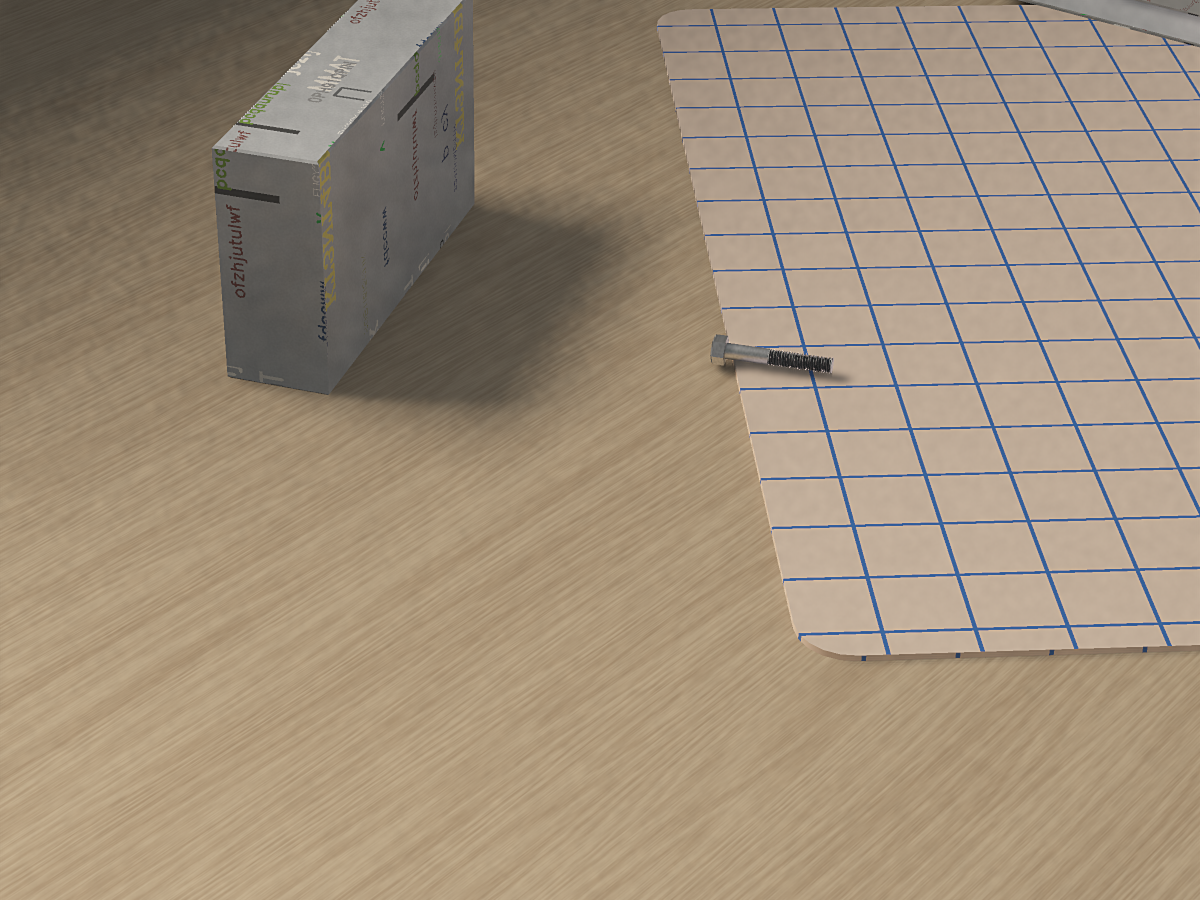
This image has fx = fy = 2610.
<question>What is the depth value of point (213, 212) in centimeters? Roughly is fine. Reply in plain English.</question>
<answer>The photo places point (213, 212) at a depth of 103 cm.</answer>
<question>How far does the box located at (343, 188) lie from the point of view of this shot in centimeters? Roughly is fine. Reply in plain English.</question>
<answer>The box located at (343, 188) lies at roughly 89 cm from the camera.</answer>
<question>Between the bolt located at (766, 356) and point (1030, 656), which is nearer the lens? Reply in plain English.</question>
<answer>Of point (1030, 656) and the bolt located at (766, 356), nearest the camera position is point (1030, 656).</answer>
<question>How distant is the box located at (343, 188) from the bolt located at (766, 356) in centimeters? Roughly is fine. Reply in plain English.</question>
<answer>The bolt located at (766, 356) and the box located at (343, 188) sit about 16 cm from each other.</answer>
<question>Need depth of point (289, 377) from the camera. [centimeters] Roughly is fine. Reply in plain English.</question>
<answer>In camera coordinates, point (289, 377) has a depth of 92 cm.</answer>
